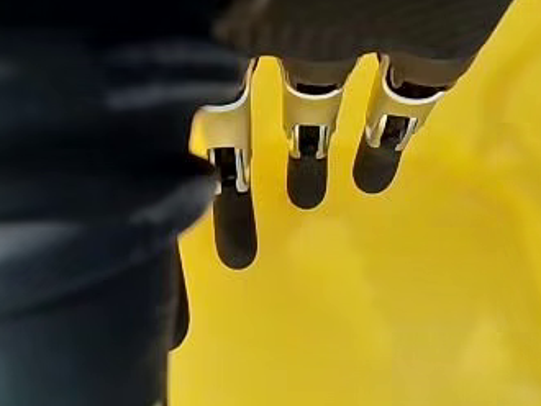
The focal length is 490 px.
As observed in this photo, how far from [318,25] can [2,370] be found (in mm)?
63

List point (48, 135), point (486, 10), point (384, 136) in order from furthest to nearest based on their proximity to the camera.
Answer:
1. point (384, 136)
2. point (486, 10)
3. point (48, 135)

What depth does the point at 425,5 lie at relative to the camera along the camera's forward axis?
0.074 metres

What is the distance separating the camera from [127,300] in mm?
59

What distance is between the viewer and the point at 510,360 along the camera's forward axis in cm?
24.1

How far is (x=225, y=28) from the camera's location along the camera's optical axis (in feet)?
0.198

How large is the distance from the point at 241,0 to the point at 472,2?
3.7 centimetres

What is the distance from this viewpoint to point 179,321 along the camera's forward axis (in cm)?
16.2

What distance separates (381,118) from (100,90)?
0.334 ft

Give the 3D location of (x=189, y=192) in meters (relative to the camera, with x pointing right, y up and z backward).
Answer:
(-0.010, 0.001, -0.062)

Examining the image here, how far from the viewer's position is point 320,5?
0.072 m

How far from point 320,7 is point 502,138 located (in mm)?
187

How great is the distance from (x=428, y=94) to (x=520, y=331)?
0.577ft

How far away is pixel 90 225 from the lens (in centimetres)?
5.2

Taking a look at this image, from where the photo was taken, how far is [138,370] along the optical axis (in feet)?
0.203

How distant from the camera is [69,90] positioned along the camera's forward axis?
4.7 centimetres

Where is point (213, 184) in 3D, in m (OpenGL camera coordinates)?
(-0.008, 0.002, -0.067)

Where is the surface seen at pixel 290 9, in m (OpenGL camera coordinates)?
(0.003, 0.027, -0.072)

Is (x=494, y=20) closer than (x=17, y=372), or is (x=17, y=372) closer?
(x=17, y=372)

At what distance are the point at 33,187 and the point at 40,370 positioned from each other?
2.0cm

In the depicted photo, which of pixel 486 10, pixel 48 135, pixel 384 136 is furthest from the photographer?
pixel 384 136

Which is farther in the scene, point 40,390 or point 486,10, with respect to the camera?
point 486,10
